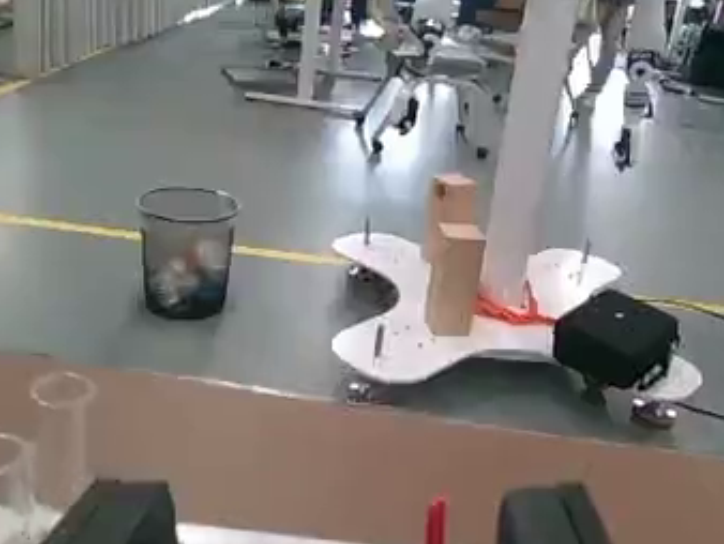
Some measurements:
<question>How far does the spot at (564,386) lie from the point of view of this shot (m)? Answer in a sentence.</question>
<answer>It's about 2.03 metres away.</answer>
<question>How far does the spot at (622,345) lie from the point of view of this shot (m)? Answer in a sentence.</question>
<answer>It's about 1.76 metres away.</answer>
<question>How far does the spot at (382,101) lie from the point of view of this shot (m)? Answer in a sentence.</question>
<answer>It's about 4.55 metres away.</answer>
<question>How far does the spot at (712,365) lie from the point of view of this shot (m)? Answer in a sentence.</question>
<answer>It's about 2.21 metres away.</answer>
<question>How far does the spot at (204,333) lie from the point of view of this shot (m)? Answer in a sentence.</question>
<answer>It's about 2.09 metres away.</answer>
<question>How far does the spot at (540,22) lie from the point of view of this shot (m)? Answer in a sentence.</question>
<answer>It's about 1.86 metres away.</answer>
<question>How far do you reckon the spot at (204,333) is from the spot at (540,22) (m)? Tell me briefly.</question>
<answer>Somewhere around 1.10 metres.</answer>
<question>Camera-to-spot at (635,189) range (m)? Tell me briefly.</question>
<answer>Somewhere near 3.72 metres.</answer>
